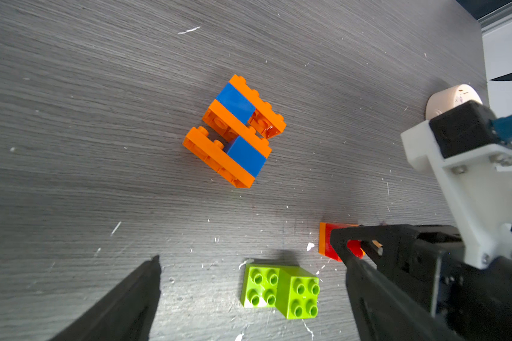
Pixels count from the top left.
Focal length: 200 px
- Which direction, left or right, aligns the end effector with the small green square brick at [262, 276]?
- Looks like right.
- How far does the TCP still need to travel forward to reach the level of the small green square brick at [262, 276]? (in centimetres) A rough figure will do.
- 5 cm ahead.
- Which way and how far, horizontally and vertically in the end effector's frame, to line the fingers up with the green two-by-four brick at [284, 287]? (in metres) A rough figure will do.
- Move 0.03 m right and 0.09 m down.
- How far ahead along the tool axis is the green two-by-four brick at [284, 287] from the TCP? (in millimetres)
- Around 50 mm forward.
